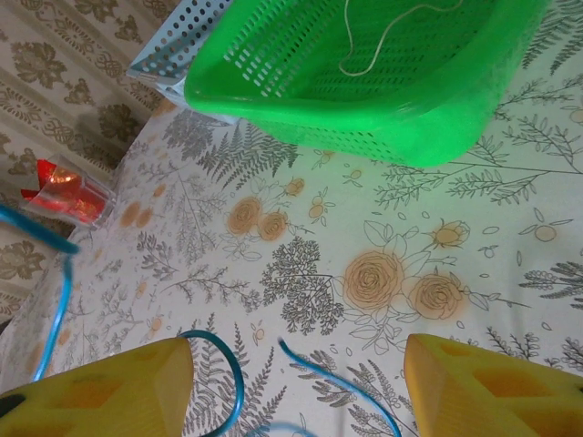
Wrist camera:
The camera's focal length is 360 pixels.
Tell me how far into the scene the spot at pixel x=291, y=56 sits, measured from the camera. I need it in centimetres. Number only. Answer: 36
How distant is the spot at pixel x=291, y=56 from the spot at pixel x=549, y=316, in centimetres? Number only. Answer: 32
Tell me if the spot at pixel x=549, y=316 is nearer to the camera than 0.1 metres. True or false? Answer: false
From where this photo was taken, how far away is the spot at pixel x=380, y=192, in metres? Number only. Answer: 0.26
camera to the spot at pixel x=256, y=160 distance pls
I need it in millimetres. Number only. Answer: 363
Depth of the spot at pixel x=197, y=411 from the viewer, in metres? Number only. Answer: 0.25
